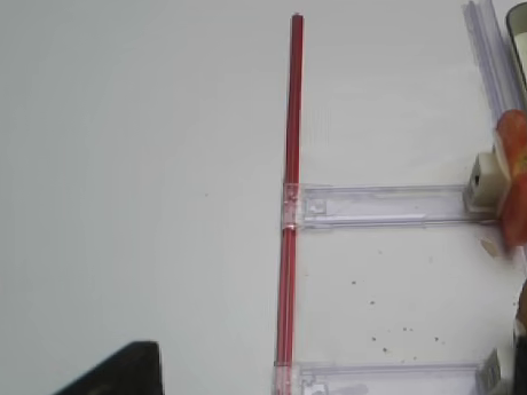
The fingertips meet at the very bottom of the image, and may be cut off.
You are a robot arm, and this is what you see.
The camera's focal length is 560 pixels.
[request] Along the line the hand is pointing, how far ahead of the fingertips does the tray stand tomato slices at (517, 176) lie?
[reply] 24.2 cm
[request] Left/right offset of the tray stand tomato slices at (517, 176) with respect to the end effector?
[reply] 11.6 cm right
